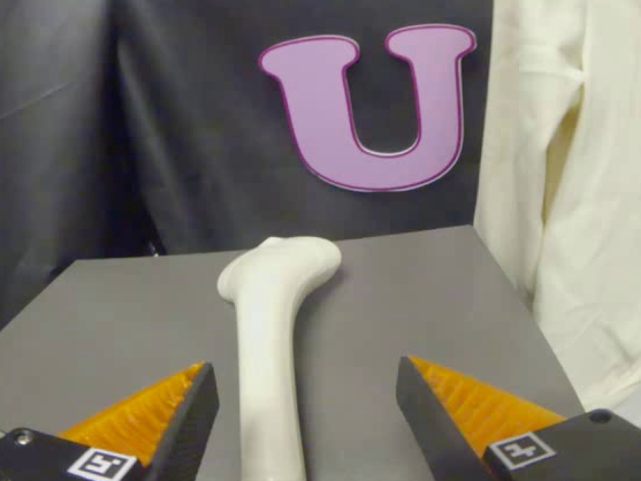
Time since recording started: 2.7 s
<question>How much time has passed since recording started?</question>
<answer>2.7 seconds have passed since recording started.</answer>
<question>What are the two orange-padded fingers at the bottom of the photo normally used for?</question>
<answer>Gripping and picking up objects</answer>
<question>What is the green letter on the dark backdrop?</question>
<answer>It's a U, but it's purple, not green.</answer>
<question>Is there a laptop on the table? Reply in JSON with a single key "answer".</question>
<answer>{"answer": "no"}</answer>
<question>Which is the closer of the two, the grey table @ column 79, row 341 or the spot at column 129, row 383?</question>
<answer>the spot at column 129, row 383</answer>
